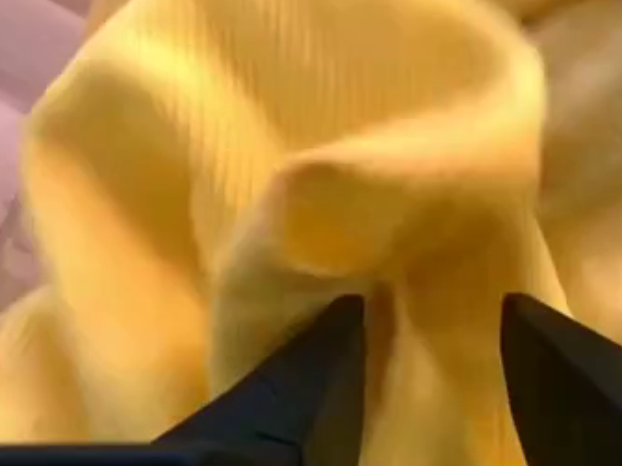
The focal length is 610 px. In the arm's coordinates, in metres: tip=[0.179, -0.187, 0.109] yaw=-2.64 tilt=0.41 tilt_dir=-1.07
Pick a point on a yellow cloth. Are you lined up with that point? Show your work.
Yellow cloth: at (429, 95)
Spot straight below the gripper: (441, 317)
Error right in the image ≈ -0.002 m
Error up in the image ≈ 0.042 m
Image right, in the arm's axes = (cos(yaw), sin(yaw)) = (cos(-2.64), sin(-2.64)) = (-0.877, -0.481)
Image up, in the arm's axes = (-sin(yaw), cos(yaw)) = (0.481, -0.877)
Move = error right · image right + error up · image up = -0.002 · (-0.877, -0.481) + 0.042 · (0.481, -0.877) = (0.022, -0.036) m
Target = tip + move = (0.179, -0.187) + (0.022, -0.036) = (0.201, -0.223) m
Length of the move = √(0.022² + (-0.036)²) = 0.042 m
Lined up (within 0.02 m)? 0.042 ≥ 0.02, so no
